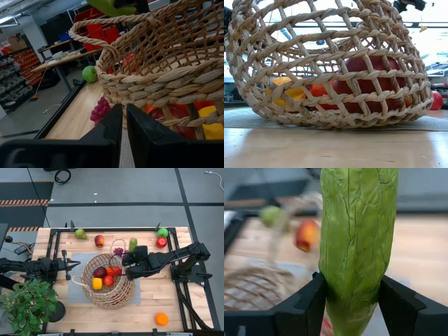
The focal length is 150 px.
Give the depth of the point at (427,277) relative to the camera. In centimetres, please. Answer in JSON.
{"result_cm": 33.4}
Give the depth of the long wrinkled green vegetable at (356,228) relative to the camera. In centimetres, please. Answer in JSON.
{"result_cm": 7.5}
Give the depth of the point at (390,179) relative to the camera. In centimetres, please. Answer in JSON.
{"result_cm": 7.3}
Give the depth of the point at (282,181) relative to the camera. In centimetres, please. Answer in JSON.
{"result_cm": 238.5}
